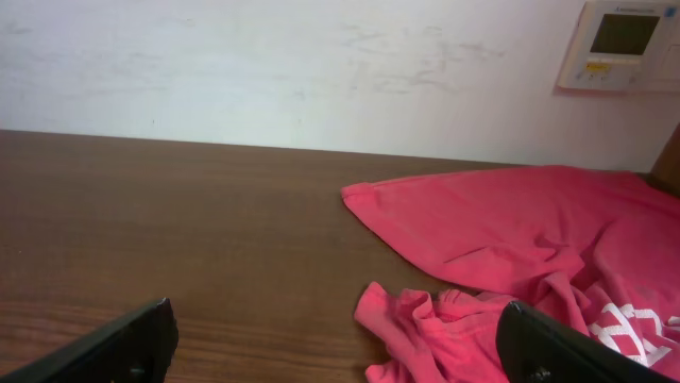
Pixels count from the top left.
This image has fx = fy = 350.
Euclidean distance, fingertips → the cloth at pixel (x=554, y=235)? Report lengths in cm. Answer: 43.1cm
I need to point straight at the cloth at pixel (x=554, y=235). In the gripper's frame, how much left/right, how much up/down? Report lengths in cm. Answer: right by 27.0cm; down by 15.8cm
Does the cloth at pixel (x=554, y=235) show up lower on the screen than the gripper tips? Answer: no
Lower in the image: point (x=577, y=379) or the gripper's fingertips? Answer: point (x=577, y=379)
